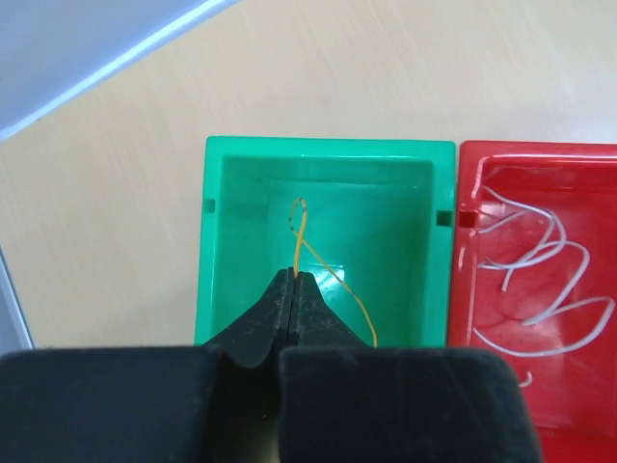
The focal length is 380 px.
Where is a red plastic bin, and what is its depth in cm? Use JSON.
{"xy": [549, 322], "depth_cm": 22.5}
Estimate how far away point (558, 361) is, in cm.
22.4
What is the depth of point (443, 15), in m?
0.239
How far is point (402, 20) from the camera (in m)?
0.244
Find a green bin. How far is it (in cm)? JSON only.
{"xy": [378, 195], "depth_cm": 24.5}
